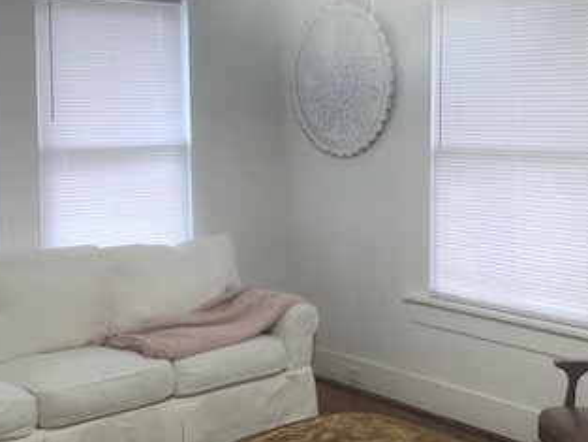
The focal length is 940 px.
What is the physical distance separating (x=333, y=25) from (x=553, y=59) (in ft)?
4.45

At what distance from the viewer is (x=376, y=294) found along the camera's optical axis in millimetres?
4780

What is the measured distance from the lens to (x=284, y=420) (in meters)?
4.29

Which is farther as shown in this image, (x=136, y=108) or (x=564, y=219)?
(x=136, y=108)

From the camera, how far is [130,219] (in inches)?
190

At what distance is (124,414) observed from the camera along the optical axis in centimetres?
378

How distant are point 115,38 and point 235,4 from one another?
71cm

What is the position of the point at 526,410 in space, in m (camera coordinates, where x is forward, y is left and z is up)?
(4.05, -1.01, -0.82)

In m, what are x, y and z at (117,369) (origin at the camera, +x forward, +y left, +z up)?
(3.82, 0.70, -0.59)

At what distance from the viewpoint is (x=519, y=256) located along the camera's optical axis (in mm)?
4093

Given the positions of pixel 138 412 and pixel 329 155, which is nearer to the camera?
pixel 138 412

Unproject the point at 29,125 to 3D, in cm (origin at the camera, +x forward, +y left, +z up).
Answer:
(440, 121, 44)

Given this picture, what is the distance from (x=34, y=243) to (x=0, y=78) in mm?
773

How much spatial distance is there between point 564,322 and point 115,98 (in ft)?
7.90

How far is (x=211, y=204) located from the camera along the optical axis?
5040 millimetres

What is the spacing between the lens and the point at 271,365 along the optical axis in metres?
4.20

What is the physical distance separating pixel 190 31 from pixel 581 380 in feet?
8.52

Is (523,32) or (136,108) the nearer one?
(523,32)

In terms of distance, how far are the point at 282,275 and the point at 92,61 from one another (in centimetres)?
157

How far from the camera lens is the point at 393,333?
4700 millimetres

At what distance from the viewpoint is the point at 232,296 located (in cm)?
453
